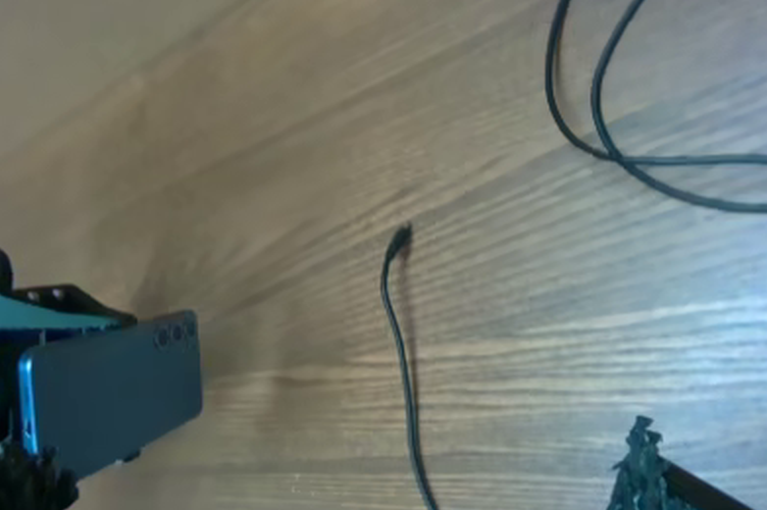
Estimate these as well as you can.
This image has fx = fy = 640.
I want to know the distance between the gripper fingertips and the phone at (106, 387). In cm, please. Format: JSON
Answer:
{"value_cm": 29.9}
